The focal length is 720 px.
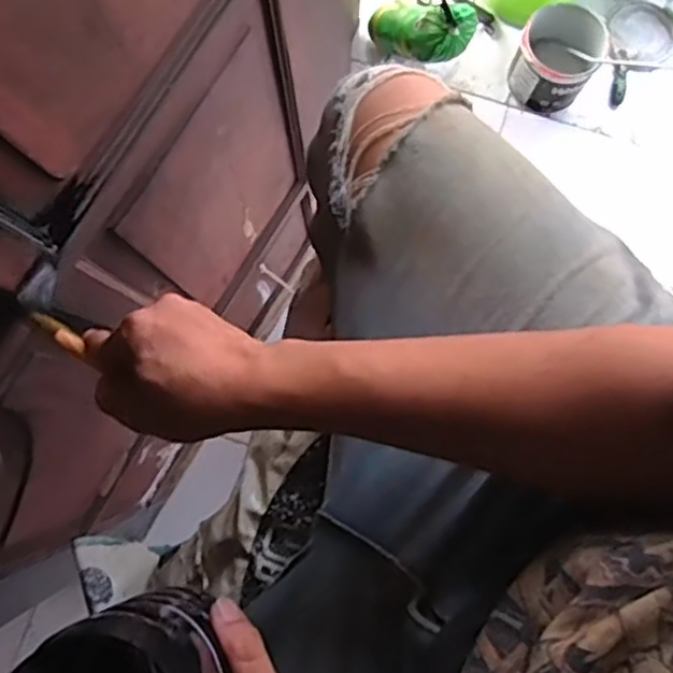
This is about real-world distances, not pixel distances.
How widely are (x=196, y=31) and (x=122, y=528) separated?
1043mm

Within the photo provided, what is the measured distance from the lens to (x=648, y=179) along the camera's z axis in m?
1.580

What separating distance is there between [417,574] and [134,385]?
18.2 centimetres

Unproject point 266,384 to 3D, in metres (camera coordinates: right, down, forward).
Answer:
(-0.034, 0.022, 0.355)

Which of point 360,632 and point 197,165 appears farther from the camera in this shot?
point 197,165

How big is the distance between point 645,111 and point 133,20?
1.420 m

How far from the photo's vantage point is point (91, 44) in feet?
1.302

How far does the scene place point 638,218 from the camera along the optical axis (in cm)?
165.6

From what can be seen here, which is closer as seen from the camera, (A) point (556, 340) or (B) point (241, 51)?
(A) point (556, 340)

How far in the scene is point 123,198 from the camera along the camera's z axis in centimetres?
55.0

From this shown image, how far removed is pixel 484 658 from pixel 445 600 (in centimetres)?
5.4

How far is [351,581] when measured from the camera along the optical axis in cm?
42.8

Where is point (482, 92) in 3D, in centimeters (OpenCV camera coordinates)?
(33.8, -56.6, 160.0)

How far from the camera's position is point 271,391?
13.90 inches

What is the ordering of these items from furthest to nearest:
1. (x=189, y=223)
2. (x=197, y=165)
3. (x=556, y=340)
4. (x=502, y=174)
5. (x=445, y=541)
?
(x=189, y=223), (x=197, y=165), (x=502, y=174), (x=445, y=541), (x=556, y=340)

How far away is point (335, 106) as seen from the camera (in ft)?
1.674

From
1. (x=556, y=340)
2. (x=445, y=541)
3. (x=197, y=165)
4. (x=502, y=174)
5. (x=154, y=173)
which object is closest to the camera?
(x=556, y=340)

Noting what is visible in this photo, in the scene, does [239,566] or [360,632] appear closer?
[360,632]

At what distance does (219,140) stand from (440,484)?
0.403m

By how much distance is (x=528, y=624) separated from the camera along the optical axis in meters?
0.331

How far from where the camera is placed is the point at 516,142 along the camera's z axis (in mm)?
1619

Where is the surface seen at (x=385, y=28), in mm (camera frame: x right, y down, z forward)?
(107, -676, 1504)

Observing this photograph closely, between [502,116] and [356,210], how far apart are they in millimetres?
1263
